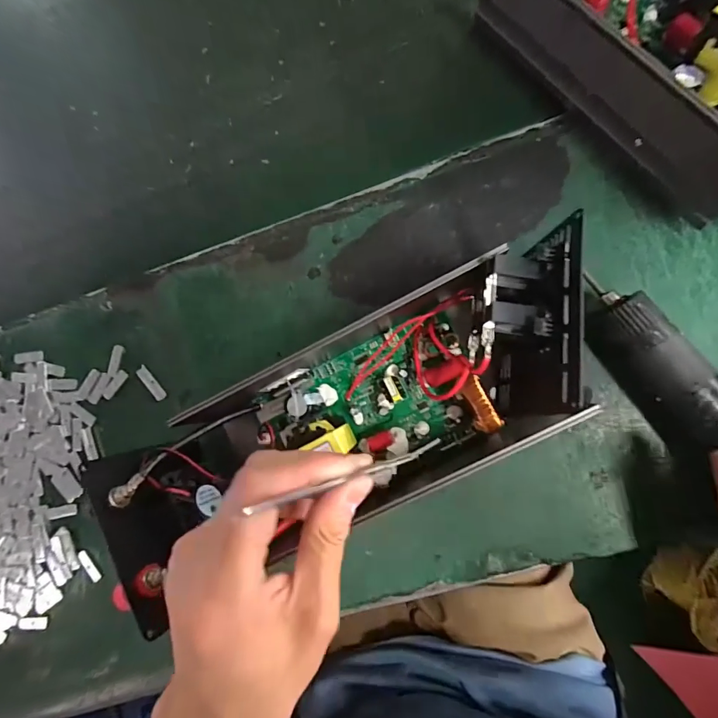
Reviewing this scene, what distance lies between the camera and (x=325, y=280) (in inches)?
11.67

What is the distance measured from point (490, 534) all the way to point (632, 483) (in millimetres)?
95

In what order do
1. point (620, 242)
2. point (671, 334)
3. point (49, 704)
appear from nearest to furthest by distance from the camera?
point (671, 334) → point (620, 242) → point (49, 704)

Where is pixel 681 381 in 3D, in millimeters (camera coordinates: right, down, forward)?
(183, 13, 231)

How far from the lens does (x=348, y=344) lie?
11.13 inches

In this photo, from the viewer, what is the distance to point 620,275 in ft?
0.879

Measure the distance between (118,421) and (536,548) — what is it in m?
0.315

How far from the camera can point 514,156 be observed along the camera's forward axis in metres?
0.283

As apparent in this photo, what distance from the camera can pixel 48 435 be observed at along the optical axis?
0.317 meters

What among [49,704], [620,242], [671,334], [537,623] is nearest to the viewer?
[671,334]

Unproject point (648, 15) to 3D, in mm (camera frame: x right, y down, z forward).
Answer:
(188, -223, 264)

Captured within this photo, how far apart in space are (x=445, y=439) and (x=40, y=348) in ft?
1.065

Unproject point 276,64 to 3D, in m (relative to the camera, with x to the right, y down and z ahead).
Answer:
(-0.066, -0.236, 0.326)

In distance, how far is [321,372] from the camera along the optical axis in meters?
0.285

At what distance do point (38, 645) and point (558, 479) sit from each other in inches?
15.86

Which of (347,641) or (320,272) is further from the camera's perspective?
(347,641)

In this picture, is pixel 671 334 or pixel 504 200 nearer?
pixel 671 334

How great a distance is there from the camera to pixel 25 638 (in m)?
0.313

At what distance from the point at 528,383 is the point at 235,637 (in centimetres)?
18.9

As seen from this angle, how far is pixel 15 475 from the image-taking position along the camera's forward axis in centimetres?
32.1

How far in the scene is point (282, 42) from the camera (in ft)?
1.068

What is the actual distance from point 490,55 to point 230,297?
10.21 inches

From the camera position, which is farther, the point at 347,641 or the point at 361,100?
the point at 347,641
